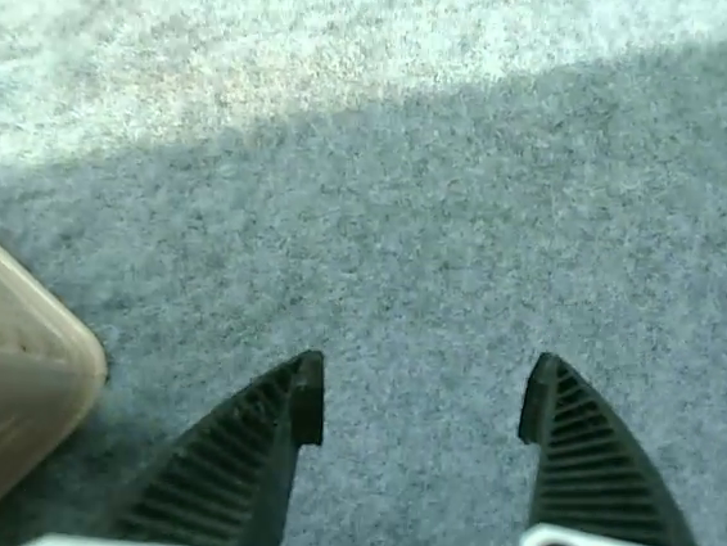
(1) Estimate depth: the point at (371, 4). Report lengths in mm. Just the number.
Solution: 211
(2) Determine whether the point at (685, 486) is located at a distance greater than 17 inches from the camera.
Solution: no
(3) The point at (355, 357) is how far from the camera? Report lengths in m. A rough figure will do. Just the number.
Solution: 0.18
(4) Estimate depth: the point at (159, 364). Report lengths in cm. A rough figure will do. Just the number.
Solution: 17
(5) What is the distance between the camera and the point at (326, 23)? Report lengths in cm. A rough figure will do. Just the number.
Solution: 21
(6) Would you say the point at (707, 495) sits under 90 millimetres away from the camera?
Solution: no
